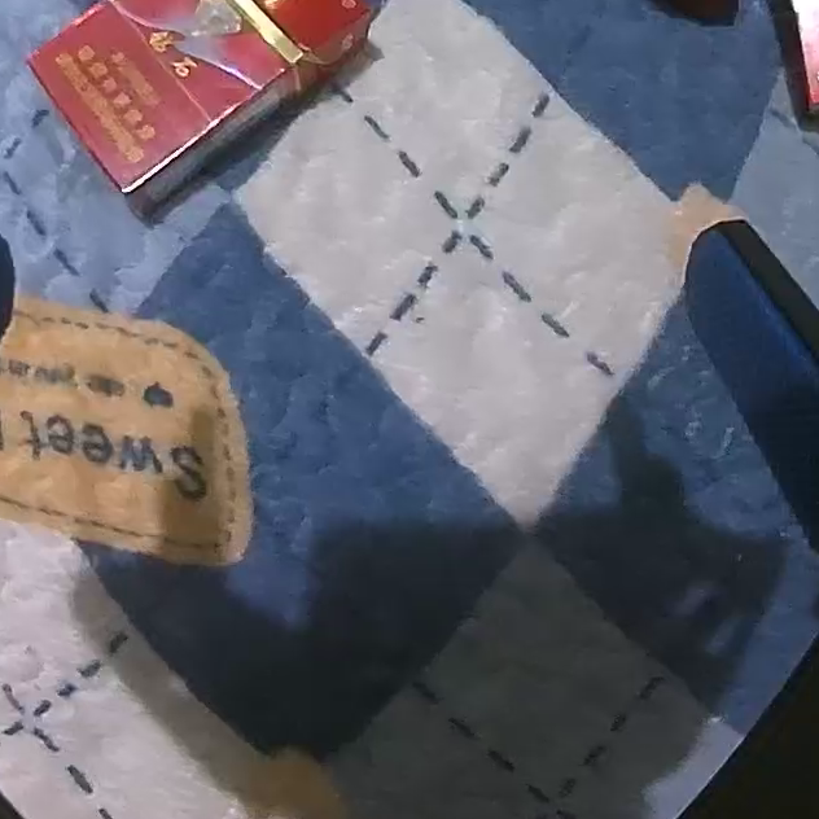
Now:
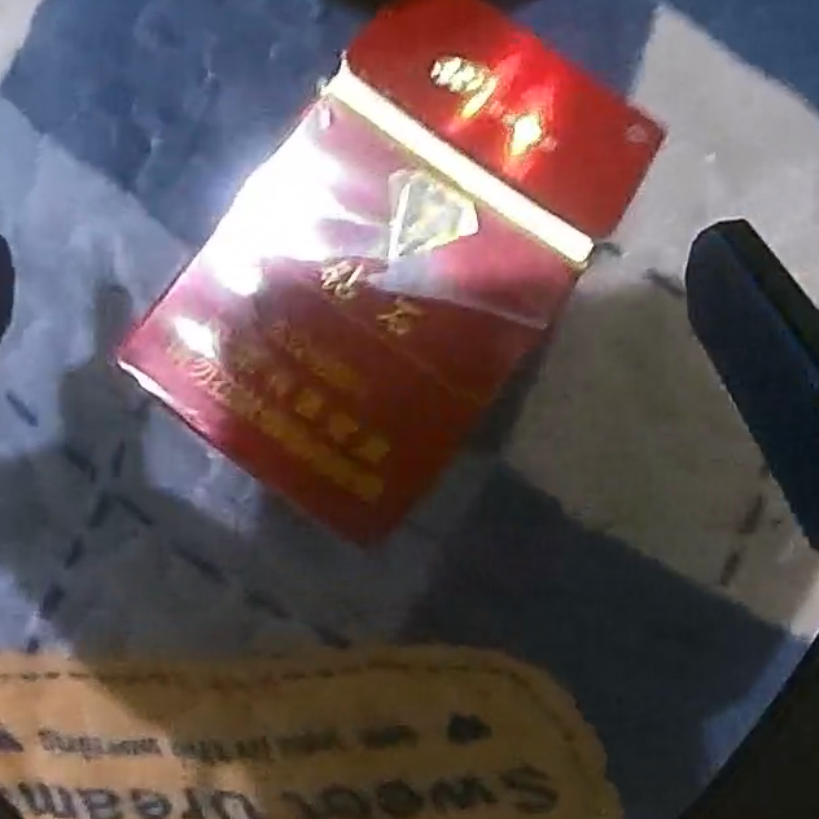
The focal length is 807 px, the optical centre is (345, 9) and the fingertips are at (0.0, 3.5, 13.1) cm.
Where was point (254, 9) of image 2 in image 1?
out of view
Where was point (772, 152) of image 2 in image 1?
[474, 62]
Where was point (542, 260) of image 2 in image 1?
[272, 56]
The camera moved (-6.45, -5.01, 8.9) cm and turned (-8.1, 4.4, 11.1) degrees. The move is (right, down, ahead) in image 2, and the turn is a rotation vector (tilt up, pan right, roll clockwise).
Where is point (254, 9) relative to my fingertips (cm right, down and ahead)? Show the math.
In image 1: out of view, so can't triangulate
Depth by eye: about 15.8 cm
Right of the camera = (x - centre x) * depth / focal length = (254 - 345) * 15.8 / 807 = -1.8 cm
Down from the camera = (y - centre y) * depth / focal length = (9 - 9) * 15.8 / 807 = 0.0 cm
Offset = (right, down, depth) - fingertips = (-1.8, 0.0, 15.8) - (0.0, 3.5, 13.1) = (-1.8, -3.5, 2.7) cm
Would closing now pinch that exact spot? no
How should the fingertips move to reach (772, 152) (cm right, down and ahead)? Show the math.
In image 1: (474, 62)
Lens distortion: too large to triangulate
Depth by eye: about 13.9 cm
Right of the camera: about 8.3 cm
Down from the camera: about 2.8 cm
Offset = (right, down, depth) - fingertips = (8.3, 2.8, 13.9) - (0.0, 3.5, 13.1) = (8.3, -0.7, 0.8) cm
Would closing now pinch that exact spot? no
